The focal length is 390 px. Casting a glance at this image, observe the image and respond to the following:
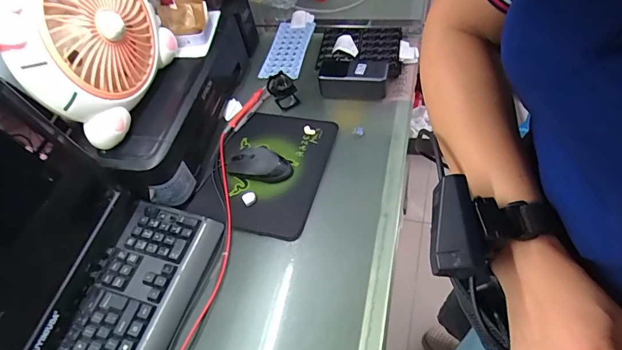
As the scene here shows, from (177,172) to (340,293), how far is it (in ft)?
1.03

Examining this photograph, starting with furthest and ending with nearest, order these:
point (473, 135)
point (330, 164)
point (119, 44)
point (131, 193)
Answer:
point (330, 164), point (131, 193), point (119, 44), point (473, 135)

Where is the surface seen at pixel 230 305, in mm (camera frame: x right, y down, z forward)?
(-113, 185, 554)

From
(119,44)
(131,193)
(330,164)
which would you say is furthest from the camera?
(330,164)

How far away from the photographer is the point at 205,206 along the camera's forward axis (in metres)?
0.64

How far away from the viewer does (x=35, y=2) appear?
0.45 meters

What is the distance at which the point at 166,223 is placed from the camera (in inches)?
23.92

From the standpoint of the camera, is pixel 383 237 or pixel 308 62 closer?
pixel 383 237

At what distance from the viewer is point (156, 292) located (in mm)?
547

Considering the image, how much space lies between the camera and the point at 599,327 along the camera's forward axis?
8.68 inches

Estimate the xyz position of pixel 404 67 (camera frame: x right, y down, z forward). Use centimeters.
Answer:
(19.0, -21.7, 79.0)

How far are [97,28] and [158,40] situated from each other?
0.14m

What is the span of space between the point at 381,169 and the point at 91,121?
1.465 feet

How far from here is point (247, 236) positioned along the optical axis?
0.61 m

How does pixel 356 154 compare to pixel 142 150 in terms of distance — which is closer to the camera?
pixel 142 150

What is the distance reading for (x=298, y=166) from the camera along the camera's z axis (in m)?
0.67

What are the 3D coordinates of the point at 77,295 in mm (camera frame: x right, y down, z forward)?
(-324, 167, 544)

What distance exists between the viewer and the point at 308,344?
1.647 feet

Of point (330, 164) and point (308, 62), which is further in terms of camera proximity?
point (308, 62)

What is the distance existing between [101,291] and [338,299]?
1.086ft

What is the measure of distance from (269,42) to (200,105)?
0.35 meters

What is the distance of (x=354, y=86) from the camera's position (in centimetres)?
73.5

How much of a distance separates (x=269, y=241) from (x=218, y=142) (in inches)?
9.05
